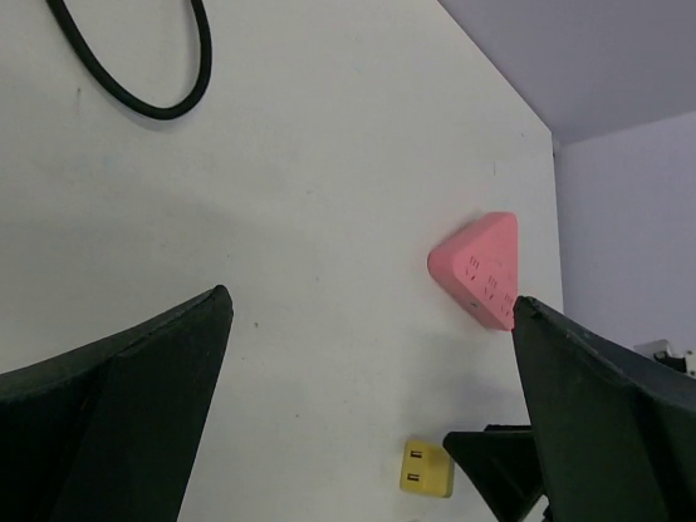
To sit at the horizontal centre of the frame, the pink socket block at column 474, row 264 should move left.
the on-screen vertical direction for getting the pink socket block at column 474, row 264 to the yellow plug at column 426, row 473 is down
